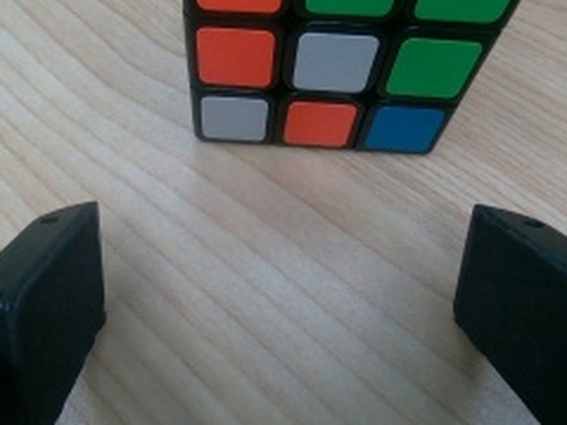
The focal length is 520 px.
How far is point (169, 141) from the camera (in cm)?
12.4
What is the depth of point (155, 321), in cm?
10.3
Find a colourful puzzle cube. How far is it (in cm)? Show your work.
Location: (347, 20)
Edge pixels: (186, 42), (494, 42)
Size in the image = 494 - 186 = 308 px
Actual size ≈ 5.5 cm
Distance = focal length * actual size / size in the image = 520 * 5.5 / 308 = 9.3 cm
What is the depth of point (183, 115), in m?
0.13
